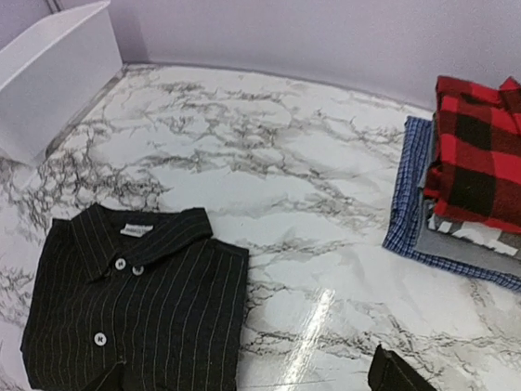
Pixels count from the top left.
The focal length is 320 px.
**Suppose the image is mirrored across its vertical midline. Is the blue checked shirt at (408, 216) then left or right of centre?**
left

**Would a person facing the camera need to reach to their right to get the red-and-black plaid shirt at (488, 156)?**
no

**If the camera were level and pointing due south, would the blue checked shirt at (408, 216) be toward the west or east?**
west

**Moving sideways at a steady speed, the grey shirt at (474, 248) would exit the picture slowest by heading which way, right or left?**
left

